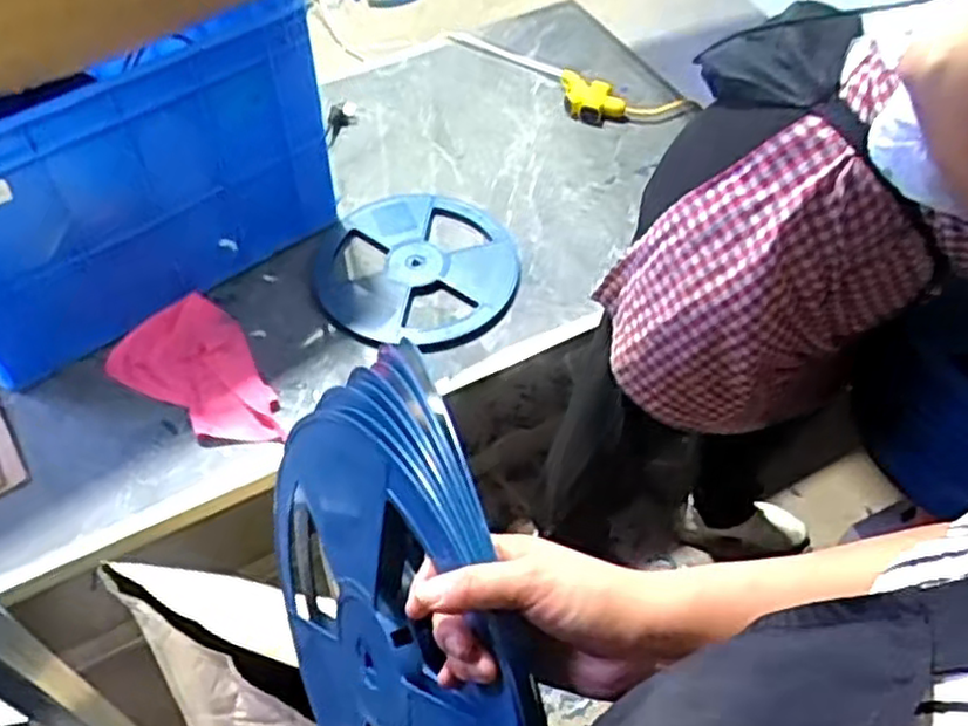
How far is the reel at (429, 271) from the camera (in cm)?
136.9
